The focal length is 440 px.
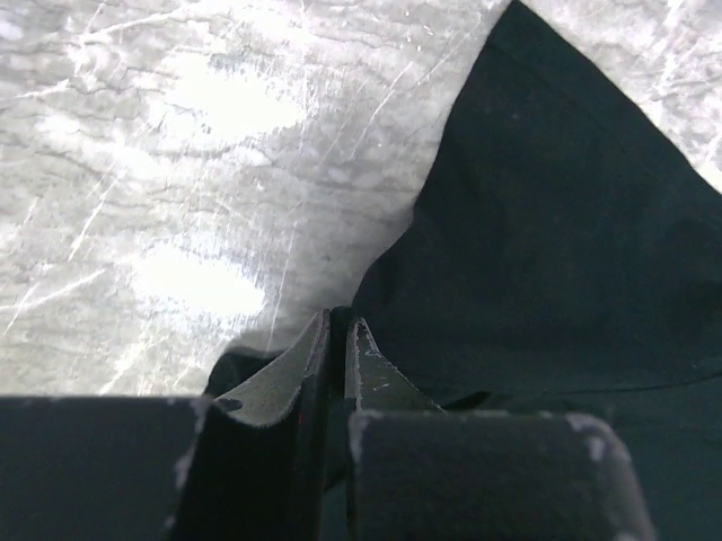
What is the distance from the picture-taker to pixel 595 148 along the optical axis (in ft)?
0.687

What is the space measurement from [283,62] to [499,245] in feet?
0.423

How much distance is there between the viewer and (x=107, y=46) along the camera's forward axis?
0.179 m

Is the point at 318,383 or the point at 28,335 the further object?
the point at 28,335

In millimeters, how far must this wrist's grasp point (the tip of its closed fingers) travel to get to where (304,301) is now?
72

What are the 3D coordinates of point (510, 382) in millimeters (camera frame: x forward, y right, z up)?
(223, 77, -55)

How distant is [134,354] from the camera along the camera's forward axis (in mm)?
216

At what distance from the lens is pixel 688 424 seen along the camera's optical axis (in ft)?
0.815

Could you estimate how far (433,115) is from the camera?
0.201m

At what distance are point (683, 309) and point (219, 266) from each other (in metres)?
0.240

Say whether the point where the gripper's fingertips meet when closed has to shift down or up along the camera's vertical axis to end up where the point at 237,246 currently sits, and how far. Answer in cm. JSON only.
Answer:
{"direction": "up", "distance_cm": 3.0}

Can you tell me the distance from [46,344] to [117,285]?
4.6 cm

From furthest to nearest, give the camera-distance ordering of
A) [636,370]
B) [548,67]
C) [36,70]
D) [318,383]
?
[636,370], [548,67], [36,70], [318,383]

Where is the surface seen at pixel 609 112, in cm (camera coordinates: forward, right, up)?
(20.8, 11.9, 7.7)

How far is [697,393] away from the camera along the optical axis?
0.242 m

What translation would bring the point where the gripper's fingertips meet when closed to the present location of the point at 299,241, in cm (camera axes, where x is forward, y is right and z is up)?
(6.1, -2.2, 3.3)

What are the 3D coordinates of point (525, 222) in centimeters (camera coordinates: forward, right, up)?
(21.4, 8.1, 2.5)

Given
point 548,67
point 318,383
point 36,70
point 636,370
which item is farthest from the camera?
point 636,370

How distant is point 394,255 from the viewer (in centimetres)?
21.2

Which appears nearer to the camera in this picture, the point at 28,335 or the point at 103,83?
the point at 103,83

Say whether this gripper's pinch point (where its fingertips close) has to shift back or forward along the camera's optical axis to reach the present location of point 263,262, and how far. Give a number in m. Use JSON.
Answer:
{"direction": "forward", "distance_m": 0.061}

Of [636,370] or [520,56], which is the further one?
[636,370]

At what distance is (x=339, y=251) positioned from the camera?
0.214 metres

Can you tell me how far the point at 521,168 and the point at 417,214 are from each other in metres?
0.054

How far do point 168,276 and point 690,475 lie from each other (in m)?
0.317

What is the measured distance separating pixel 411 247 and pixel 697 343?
0.166m

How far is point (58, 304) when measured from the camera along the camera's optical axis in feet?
0.672
